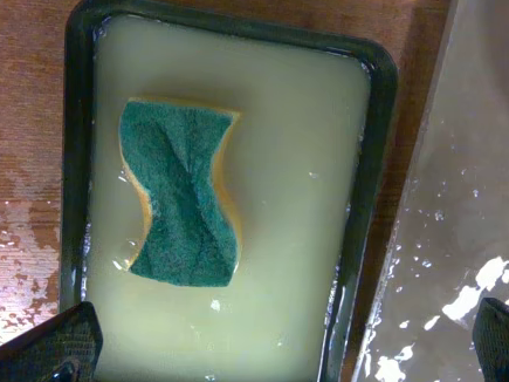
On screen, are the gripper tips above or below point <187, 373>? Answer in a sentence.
The gripper tips appear above point <187, 373> in the picture.
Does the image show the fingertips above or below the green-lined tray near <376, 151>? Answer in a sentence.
In the image, the fingertips are below the green-lined tray near <376, 151>.
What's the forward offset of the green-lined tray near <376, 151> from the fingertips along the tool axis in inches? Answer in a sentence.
Along the gripper's pointing direction, the green-lined tray near <376, 151> lies ahead of the fingertips by 6.5 inches.
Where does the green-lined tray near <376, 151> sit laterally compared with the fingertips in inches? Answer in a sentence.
For the fingers to line up with the green-lined tray near <376, 151>, the hand should shift 2.2 inches right.
